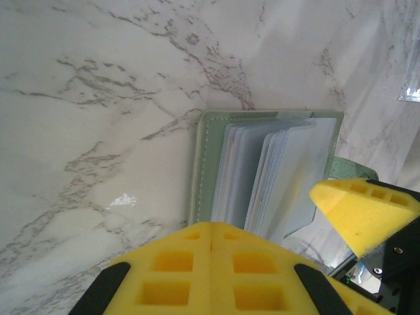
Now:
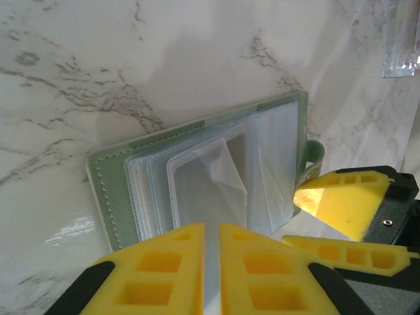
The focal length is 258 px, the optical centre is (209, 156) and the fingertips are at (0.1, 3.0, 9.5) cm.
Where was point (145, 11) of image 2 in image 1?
[266, 14]
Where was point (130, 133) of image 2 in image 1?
[234, 107]
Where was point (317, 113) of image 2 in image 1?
[349, 122]
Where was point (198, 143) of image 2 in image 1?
[270, 130]
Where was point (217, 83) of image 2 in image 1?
[293, 82]
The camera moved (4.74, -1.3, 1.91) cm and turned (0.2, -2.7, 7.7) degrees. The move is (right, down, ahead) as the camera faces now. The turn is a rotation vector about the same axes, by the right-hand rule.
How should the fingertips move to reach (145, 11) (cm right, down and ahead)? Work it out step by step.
Match in image 1: (266, 14)
Lens distortion: small
Corrected for the turn = (266, 14) rotated by (-0.2, 2.7, -7.7) degrees = (259, 7)
Disparity in x = 259 − 145 = 114 px
Pixels from centre = 259 − 209 = 50 px
Depth = (focal length × move right − pixels from centre × move ahead) ÷ disparity = (258 × 4.74 − 50 × 1.91) ÷ 114 = (1222.92 − 95.5) ÷ 114 = 1127.42 ÷ 114 = 9.9 cm
Right of the camera = (x − centre x) × depth ÷ focal length = (145 − 209) × 9.9 ÷ 258 = -2.5 cm
Down from the camera = (y − centre y) × depth ÷ focal length = (11 − 156) × 9.9 ÷ 258 = -5.6 cm
From the fingertips = (right, down, depth) − fingertips = (-2.5, -5.6, 9.9) − (0.1, 3.0, 9.5) = (-2.6, -8.6, 0.4) cm
Between the fingers? no
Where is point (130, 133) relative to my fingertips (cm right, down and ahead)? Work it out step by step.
Match in image 1: (234, 107)
Lens distortion: small
Corrected for the turn = (234, 107) rotated by (-0.2, 2.7, -7.7) degrees = (239, 104)
Disparity in x = 239 − 130 = 109 px
Pixels from centre = 239 − 209 = 30 px
Depth = (focal length × move right − pixels from centre × move ahead) ÷ disparity = (258 × 4.74 − 30 × 1.91) ÷ 109 = (1222.92 − 57.3) ÷ 109 = 1165.62 ÷ 109 = 10.7 cm
Right of the camera = (x − centre x) × depth ÷ focal length = (130 − 209) × 10.7 ÷ 258 = -3.3 cm
Down from the camera = (y − centre y) × depth ÷ focal length = (133 − 156) × 10.7 ÷ 258 = -1.0 cm
From the fingertips = (right, down, depth) − fingertips = (-3.3, -1.0, 10.7) − (0.1, 3.0, 9.5) = (-3.4, -4.0, 1.2) cm
Between the fingers? no
